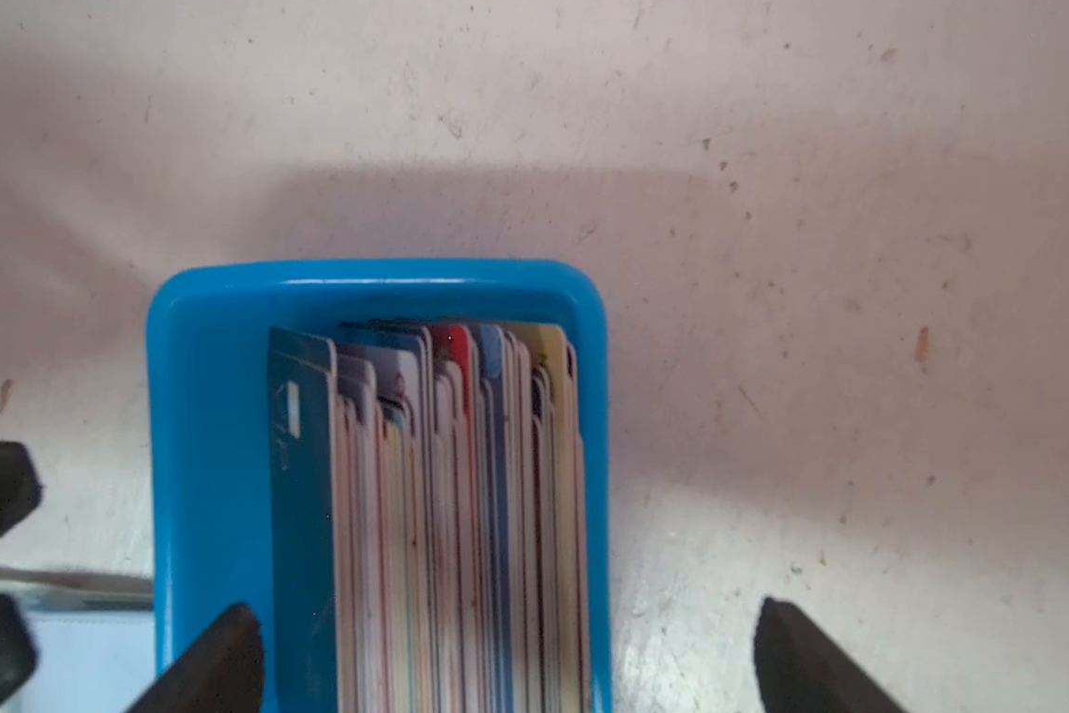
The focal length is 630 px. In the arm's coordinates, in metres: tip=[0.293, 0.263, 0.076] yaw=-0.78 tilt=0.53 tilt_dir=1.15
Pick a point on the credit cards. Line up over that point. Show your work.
Credit cards: pixel (456, 547)
Going straight down, the gripper lands at: (516, 578)
Error right in the image ≈ -0.011 m
Error up in the image ≈ 0.005 m
Image right, in the arm's axes = (cos(yaw), sin(yaw)) = (cos(-0.78), sin(-0.78)) = (0.711, -0.703)
Image up, in the arm's axes = (-sin(yaw), cos(yaw)) = (0.703, 0.711)
Move = error right · image right + error up · image up = -0.011 · (0.711, -0.703) + 0.005 · (0.703, 0.711) = (-0.004, 0.011) m
New position = tip + move = (0.293, 0.263) + (-0.004, 0.011) = (0.289, 0.274) m
Distance to move = √((-0.004)² + 0.011²) = 0.012 m
Lined up before moving (within 0.02 m)? 0.012 < 0.02, so yes
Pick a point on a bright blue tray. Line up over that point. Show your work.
Bright blue tray: pixel (212, 448)
Going straight down, the gripper lands at: (516, 578)
Error right in the image ≈ -0.069 m
Error up in the image ≈ 0.017 m
Image right, in the arm's axes = (cos(yaw), sin(yaw)) = (cos(-0.78), sin(-0.78)) = (0.711, -0.703)
Image up, in the arm's axes = (-sin(yaw), cos(yaw)) = (0.703, 0.711)
Move = error right · image right + error up · image up = -0.069 · (0.711, -0.703) + 0.017 · (0.703, 0.711) = (-0.037, 0.061) m
New position = tip + move = (0.293, 0.263) + (-0.037, 0.061) = (0.256, 0.324) m
Distance to move = √((-0.037)² + 0.061²) = 0.071 m
Lined up before moving (within 0.02 m)? 0.071 ≥ 0.02, so no
